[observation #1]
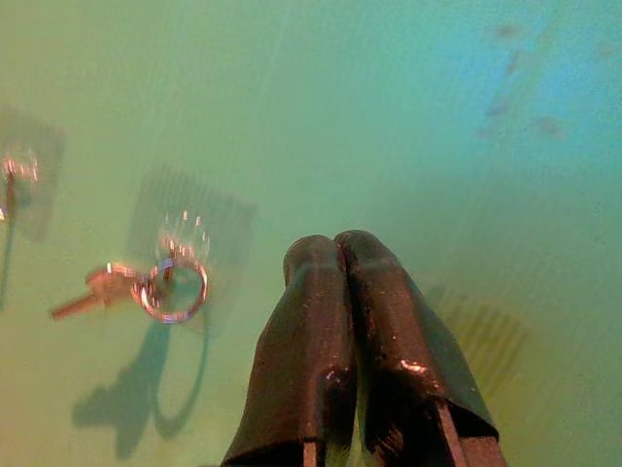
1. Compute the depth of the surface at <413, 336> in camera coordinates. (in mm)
About 63 mm
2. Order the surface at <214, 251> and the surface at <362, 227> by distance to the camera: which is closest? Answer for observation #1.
The surface at <362, 227>
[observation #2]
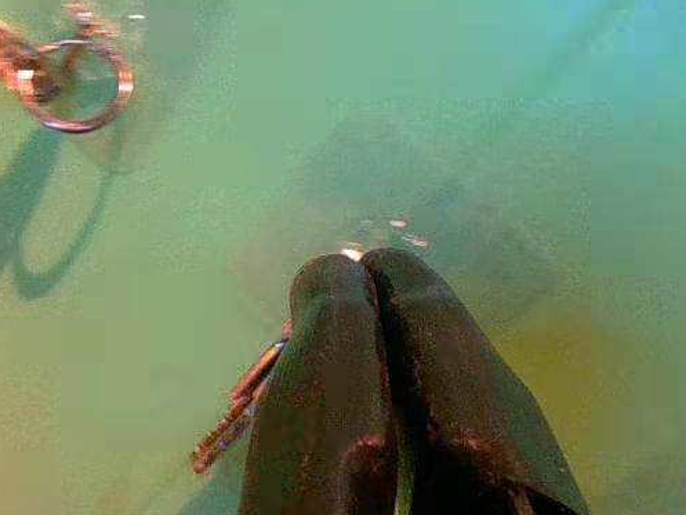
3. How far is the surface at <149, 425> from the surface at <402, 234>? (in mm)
About 92 mm
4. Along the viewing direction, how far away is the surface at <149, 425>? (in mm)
About 156 mm
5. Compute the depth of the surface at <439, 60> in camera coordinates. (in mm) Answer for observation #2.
About 108 mm
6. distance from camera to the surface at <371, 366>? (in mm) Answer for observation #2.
About 67 mm
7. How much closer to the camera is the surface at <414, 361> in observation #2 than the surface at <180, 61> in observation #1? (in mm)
66 mm
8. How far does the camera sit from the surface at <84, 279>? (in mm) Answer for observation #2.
About 154 mm
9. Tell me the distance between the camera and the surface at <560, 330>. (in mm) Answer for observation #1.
About 99 mm
